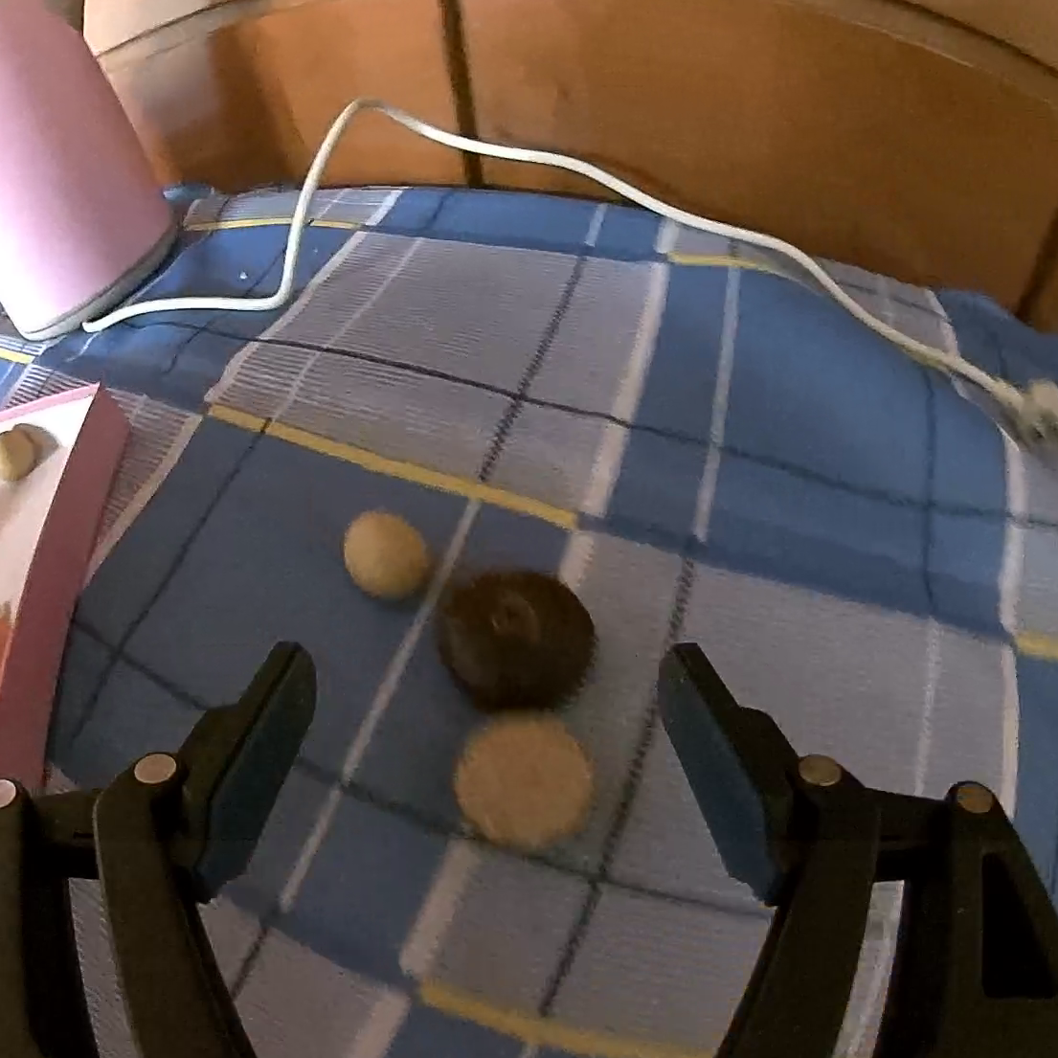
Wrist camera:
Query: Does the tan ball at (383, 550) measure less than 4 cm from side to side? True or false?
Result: true
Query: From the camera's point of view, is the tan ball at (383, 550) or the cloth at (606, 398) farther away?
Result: the cloth
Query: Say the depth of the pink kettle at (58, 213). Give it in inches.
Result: 10.2 in
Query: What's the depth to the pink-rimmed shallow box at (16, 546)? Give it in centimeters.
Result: 20.5 cm
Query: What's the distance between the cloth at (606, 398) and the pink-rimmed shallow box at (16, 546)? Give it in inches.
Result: 10.7 in
